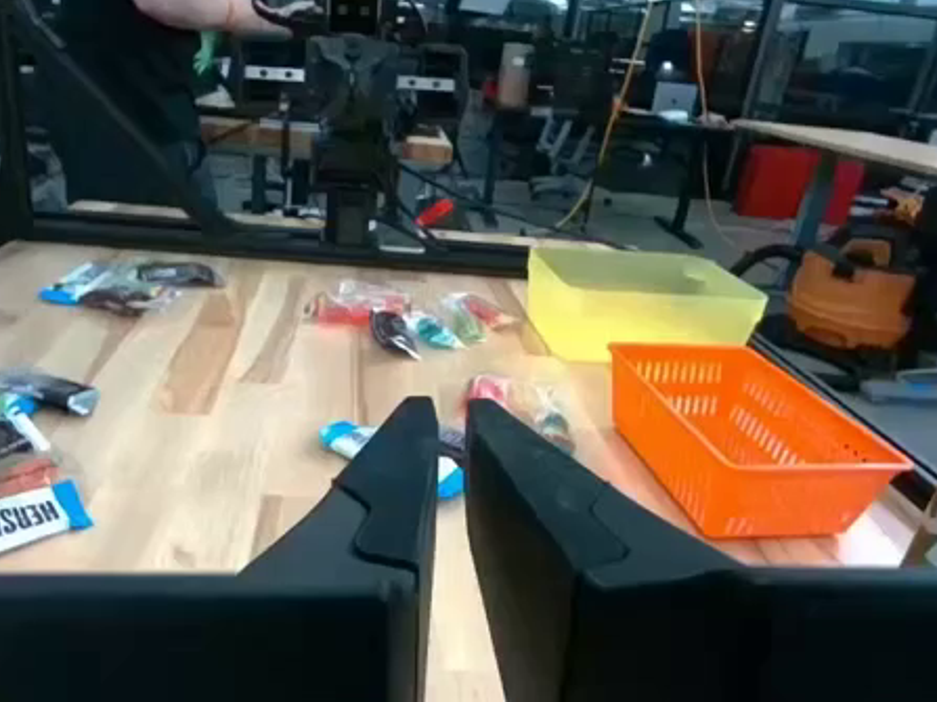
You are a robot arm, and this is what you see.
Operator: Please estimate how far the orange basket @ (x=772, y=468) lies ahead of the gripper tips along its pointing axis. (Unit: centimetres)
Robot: 20.1 cm.
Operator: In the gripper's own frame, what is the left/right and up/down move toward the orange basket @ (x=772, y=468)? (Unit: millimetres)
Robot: Right by 177 mm, down by 134 mm.
